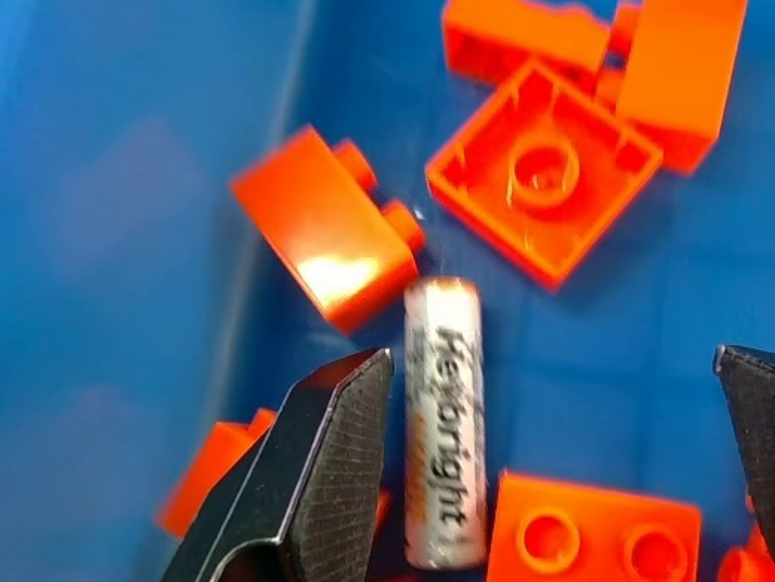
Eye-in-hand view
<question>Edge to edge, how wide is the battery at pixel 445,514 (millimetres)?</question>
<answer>14</answer>
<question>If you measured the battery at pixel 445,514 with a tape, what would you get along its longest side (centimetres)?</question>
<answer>5.3</answer>
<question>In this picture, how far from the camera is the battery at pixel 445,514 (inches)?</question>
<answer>4.2</answer>
